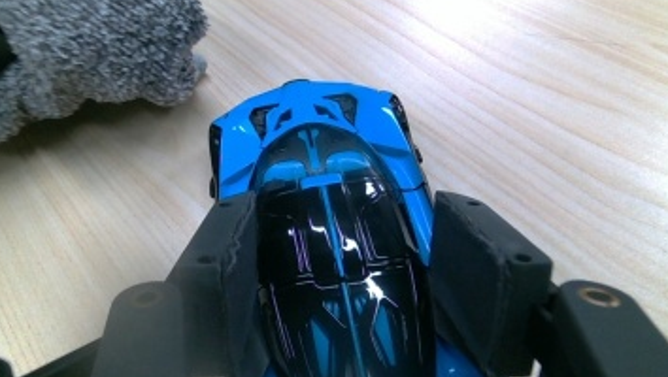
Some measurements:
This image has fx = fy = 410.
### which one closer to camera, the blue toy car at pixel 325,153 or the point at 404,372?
the point at 404,372

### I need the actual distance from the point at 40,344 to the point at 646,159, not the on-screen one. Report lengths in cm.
~21.7 centimeters

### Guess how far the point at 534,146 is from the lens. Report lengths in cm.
~16.0 centimeters

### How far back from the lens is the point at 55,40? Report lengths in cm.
~12.9 centimeters

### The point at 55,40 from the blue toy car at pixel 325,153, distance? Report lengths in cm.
~9.8 centimeters

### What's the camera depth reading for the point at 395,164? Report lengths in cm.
~10.8 centimeters

